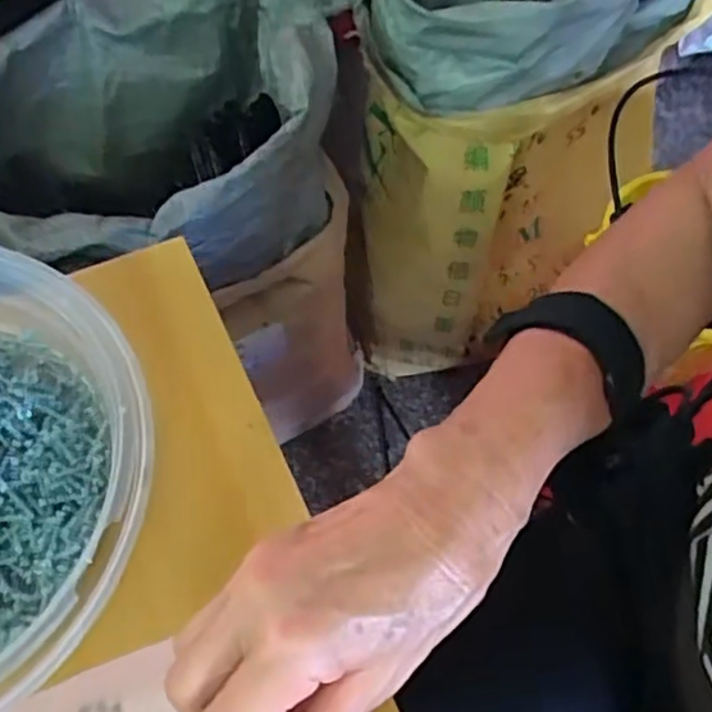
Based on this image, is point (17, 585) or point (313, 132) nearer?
point (17, 585)

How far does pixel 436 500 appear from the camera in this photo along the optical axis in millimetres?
255

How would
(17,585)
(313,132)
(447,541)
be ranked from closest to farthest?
(447,541) < (17,585) < (313,132)

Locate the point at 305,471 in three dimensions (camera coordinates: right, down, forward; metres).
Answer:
(-0.062, 0.146, 0.896)

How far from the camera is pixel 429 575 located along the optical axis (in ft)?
0.787

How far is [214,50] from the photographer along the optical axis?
68.4 centimetres

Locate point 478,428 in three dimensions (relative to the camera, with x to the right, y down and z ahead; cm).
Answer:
(4.6, 2.8, 27.7)

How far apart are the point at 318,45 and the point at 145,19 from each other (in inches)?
6.01

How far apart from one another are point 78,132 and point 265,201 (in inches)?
9.48

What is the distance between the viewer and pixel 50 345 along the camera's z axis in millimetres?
350

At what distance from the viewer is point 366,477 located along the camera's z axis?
2.897ft

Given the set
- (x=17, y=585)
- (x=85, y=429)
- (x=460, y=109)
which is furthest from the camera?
(x=460, y=109)

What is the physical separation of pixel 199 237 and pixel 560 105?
14.24 inches

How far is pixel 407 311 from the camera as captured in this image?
2.715 ft

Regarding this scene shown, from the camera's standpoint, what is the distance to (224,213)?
21.20 inches

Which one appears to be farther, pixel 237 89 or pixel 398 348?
pixel 398 348

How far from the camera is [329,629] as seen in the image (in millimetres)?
224

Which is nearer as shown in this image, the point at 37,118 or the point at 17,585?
the point at 17,585

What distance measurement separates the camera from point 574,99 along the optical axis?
0.702 metres

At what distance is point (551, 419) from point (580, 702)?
7.06 inches

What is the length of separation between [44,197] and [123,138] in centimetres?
9.3

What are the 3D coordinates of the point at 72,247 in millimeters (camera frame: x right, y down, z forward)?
(-190, -70, 506)

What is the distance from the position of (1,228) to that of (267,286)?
0.669 feet
